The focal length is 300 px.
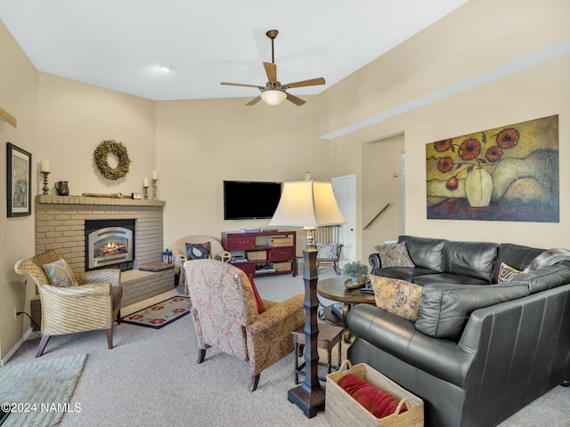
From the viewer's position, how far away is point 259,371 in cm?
221

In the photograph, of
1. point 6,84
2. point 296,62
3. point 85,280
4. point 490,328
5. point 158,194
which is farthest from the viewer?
point 158,194

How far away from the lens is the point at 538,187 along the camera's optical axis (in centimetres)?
334

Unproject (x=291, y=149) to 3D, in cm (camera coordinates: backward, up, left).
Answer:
(-652, 138, -14)

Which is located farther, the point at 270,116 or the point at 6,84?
the point at 270,116

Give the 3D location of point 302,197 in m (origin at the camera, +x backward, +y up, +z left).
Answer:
(-1.94, 0.10, -0.11)

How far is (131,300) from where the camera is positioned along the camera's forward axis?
4215mm

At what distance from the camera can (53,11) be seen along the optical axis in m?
3.01

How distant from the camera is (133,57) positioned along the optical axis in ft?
13.3

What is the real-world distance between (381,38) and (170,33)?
9.36 ft

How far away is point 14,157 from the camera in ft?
9.89

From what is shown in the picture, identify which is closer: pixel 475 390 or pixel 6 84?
pixel 475 390

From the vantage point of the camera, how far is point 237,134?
6.10m

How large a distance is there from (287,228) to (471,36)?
424 centimetres

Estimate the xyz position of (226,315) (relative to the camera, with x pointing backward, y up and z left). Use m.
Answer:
(-2.22, -0.75, 0.43)

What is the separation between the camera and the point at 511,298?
1816 mm

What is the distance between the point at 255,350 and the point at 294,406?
44cm

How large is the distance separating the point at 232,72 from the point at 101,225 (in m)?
3.11

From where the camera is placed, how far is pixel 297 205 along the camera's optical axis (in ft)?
6.38

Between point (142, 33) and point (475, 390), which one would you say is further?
point (142, 33)

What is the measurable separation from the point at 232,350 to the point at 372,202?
15.1ft

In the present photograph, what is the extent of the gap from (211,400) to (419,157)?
4.33m

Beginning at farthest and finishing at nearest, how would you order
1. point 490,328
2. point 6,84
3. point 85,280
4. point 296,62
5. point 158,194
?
point 158,194 > point 296,62 > point 85,280 > point 6,84 > point 490,328
